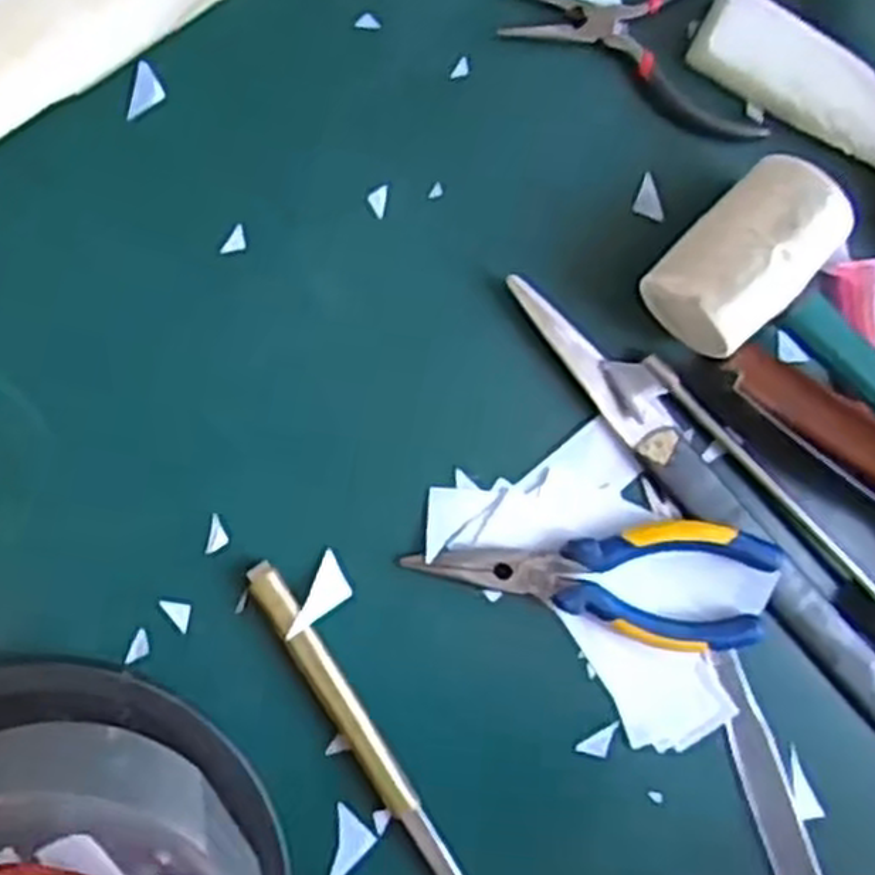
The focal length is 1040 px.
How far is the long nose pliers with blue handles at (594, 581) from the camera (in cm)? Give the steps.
Opposite edges: (400, 559), (750, 645)
True span ~ 15.0 cm
Span in pixels = sqrt((750 - 400)**2 + (645 - 559)**2) = 360 px
Depth = focal length * true span / span in pixels = 1040 * 15.0 / 360 = 43.3 cm
